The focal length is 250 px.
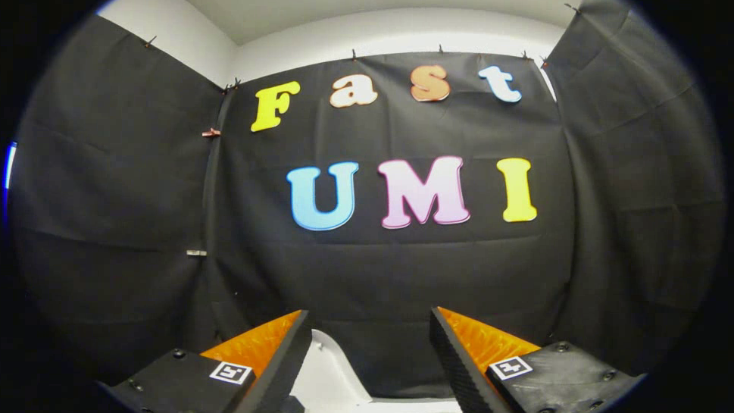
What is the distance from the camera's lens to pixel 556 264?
2.862 ft

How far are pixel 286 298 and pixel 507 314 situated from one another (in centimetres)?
99.1

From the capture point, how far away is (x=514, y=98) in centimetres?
110.9

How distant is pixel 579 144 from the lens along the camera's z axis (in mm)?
901

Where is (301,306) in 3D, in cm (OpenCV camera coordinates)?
(-29.7, 51.2, 100.3)

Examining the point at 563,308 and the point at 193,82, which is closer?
the point at 563,308

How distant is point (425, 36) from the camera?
4.445 ft

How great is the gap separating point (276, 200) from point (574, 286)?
59.59 inches

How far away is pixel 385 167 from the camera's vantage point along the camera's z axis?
42.88 inches

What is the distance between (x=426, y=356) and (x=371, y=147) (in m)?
1.121

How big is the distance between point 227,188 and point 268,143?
1.161ft

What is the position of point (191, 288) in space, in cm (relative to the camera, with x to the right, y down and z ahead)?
(-92.2, 48.8, 99.6)

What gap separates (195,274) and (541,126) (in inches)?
81.24

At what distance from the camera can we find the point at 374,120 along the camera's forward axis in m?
1.176

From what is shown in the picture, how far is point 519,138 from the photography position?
1042 millimetres

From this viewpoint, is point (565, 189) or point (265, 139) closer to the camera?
point (565, 189)

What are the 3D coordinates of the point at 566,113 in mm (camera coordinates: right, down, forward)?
(1136, -614, 973)

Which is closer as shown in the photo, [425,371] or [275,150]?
[425,371]

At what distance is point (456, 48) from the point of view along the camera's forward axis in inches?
50.66

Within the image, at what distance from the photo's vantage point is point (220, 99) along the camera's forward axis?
1.329 metres

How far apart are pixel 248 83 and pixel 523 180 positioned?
1.792 m
